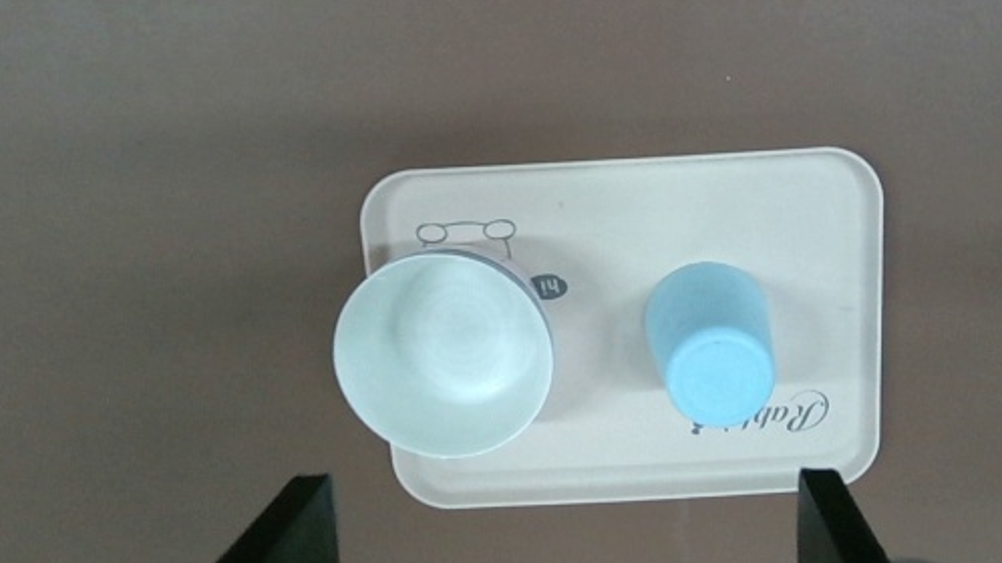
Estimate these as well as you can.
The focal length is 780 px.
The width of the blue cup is six centimetres.
